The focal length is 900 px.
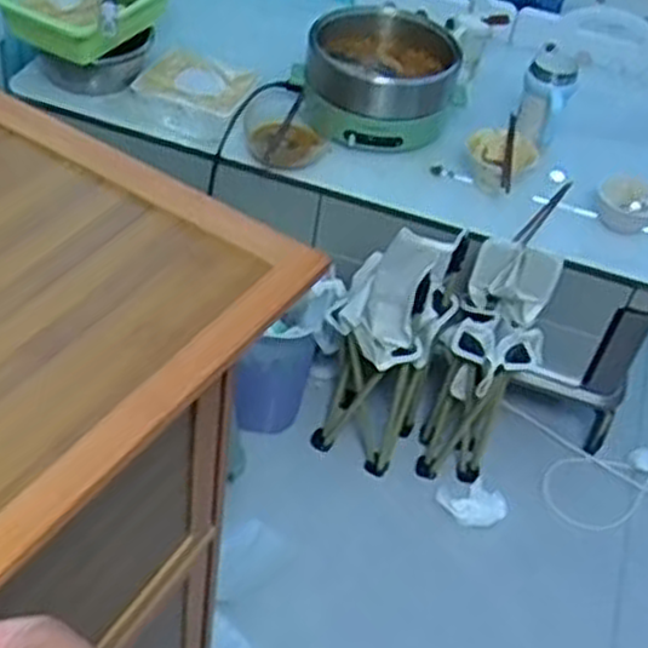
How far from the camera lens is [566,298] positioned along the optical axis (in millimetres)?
1537

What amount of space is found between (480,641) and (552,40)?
1251 mm

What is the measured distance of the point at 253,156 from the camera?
1515 millimetres

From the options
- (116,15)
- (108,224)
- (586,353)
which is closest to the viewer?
(108,224)

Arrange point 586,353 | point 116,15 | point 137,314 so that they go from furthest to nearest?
point 586,353
point 116,15
point 137,314

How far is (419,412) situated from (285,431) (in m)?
0.262

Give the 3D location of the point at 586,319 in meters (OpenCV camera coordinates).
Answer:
(0.450, -0.009, 1.571)

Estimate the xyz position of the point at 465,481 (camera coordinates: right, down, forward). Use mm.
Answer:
(269, 299, 1737)

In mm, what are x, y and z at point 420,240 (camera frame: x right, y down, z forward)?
(150, -130, 1406)

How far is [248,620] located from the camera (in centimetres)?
146.8

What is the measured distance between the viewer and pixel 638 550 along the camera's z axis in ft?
5.532

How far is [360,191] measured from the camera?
62.09 inches

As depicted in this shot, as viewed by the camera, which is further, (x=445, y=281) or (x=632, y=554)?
(x=632, y=554)

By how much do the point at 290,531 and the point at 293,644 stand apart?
189mm

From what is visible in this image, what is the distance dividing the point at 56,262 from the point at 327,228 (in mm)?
1131

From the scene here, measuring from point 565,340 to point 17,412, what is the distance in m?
1.299

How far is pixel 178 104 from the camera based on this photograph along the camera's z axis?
1599 mm

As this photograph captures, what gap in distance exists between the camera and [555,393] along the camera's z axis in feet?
5.669

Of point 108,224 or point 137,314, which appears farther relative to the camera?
point 108,224

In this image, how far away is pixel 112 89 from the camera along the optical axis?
161.4 centimetres

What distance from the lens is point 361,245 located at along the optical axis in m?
1.609

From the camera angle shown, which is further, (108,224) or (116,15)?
(116,15)

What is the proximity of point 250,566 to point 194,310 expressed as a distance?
1096 millimetres
